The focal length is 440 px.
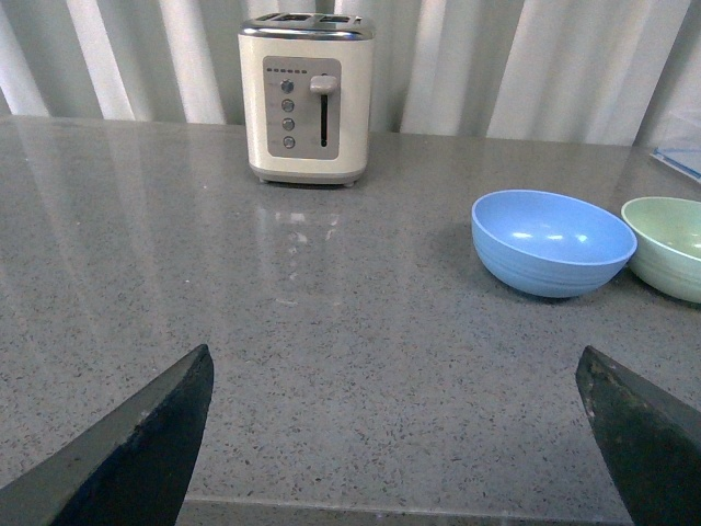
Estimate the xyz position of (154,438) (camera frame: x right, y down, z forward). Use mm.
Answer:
(-34, 29, 75)

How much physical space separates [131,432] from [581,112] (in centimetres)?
88.1

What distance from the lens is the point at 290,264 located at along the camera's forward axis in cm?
40.5

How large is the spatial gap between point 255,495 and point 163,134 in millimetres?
671

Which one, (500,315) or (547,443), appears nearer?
(547,443)

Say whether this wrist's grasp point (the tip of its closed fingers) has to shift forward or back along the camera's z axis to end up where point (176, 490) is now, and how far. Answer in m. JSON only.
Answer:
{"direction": "back", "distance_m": 0.018}

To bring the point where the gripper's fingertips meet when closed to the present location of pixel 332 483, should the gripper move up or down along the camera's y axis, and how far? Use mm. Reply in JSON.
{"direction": "down", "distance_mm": 91}

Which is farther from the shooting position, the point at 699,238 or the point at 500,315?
the point at 699,238

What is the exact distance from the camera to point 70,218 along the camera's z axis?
1.539 ft

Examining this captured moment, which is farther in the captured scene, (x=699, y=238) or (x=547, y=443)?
(x=699, y=238)

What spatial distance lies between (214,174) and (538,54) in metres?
0.55

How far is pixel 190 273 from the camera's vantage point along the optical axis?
0.39 metres

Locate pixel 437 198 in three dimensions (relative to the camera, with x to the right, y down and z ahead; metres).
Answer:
(0.109, -0.088, 0.544)

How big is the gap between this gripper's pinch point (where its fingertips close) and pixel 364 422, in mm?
174

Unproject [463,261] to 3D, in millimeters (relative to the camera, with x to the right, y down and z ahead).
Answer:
(109, -8, 420)

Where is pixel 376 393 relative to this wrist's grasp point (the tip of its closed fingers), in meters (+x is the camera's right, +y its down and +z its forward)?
(0.008, 0.058, 0.178)

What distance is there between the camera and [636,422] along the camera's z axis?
82mm

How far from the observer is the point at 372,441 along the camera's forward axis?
25.1cm

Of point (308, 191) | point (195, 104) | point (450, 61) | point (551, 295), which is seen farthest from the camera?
point (195, 104)

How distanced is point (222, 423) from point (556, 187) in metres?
0.54

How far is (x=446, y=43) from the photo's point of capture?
0.70 metres

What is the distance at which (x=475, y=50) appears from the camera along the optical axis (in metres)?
0.71

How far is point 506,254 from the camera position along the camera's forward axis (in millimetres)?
341

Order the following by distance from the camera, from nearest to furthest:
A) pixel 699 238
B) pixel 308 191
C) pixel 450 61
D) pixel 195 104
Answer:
pixel 699 238
pixel 308 191
pixel 450 61
pixel 195 104

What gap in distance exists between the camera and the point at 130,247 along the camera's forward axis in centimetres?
42.2

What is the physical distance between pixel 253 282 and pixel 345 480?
19.9 cm

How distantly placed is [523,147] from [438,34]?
236mm
